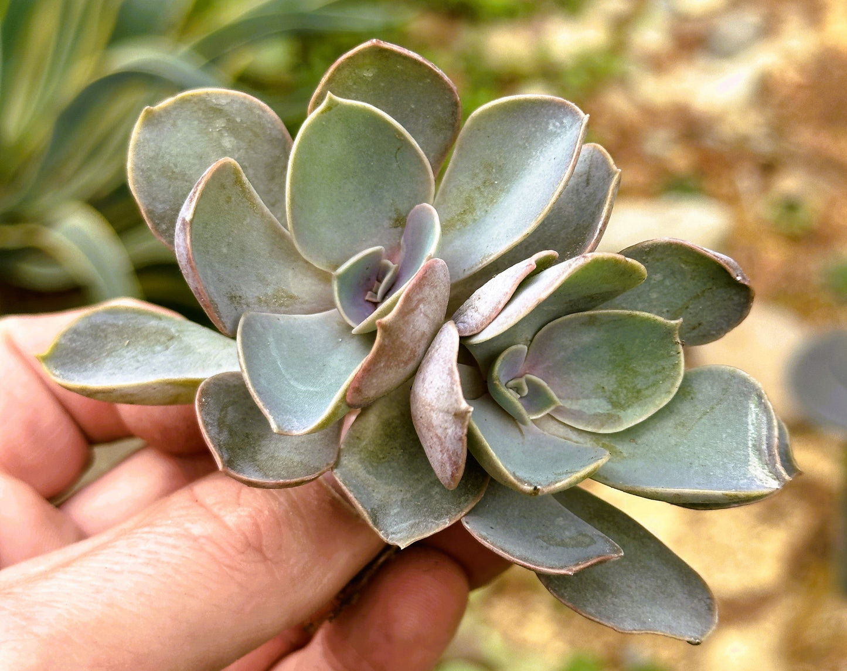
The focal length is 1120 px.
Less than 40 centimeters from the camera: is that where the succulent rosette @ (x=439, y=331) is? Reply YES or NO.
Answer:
YES
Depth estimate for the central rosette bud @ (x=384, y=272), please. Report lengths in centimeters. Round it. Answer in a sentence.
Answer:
The estimated depth of the central rosette bud @ (x=384, y=272) from the camera is 18 centimeters.
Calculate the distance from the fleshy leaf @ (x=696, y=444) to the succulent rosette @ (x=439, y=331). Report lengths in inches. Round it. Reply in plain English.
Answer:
Straight-line distance, the fleshy leaf @ (x=696, y=444) to the succulent rosette @ (x=439, y=331): 2 inches.
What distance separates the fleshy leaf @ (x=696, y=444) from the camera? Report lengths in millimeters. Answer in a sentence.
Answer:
Along the camera's viewing axis, the fleshy leaf @ (x=696, y=444) is 171 millimeters out.
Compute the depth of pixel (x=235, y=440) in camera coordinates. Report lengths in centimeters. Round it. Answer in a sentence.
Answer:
Pixel (x=235, y=440) appears at a camera distance of 16 centimeters.
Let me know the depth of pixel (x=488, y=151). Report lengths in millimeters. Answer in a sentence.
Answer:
Measured from the camera, pixel (x=488, y=151) is 175 millimeters away.
